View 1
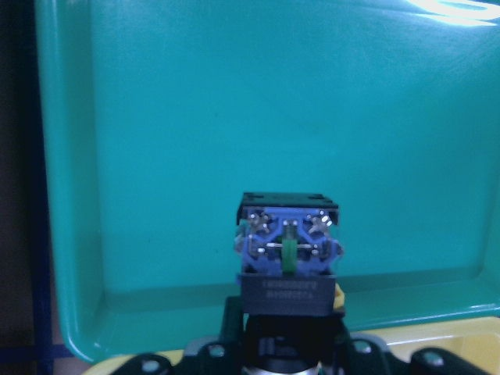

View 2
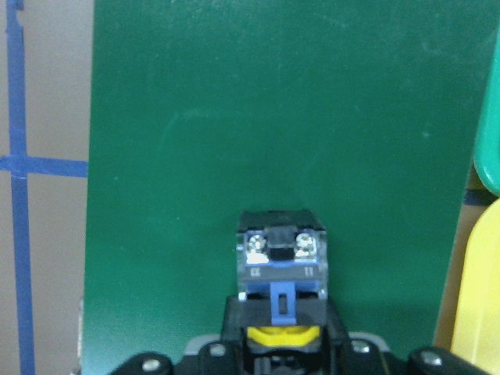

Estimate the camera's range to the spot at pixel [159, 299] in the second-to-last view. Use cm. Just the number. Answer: 23.6
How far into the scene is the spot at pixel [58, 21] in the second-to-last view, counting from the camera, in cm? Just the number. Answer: 17.4
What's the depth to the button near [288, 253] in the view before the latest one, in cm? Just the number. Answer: 12.7
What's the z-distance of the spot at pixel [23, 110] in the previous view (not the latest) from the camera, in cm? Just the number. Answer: 19.7
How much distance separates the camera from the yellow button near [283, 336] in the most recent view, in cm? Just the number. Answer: 11.9
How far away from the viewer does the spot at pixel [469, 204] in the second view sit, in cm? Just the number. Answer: 21.1
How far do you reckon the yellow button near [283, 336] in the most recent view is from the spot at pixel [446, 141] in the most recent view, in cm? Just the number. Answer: 9.4
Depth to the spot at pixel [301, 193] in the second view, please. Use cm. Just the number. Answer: 14.3
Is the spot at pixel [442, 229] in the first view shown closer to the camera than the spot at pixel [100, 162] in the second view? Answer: No
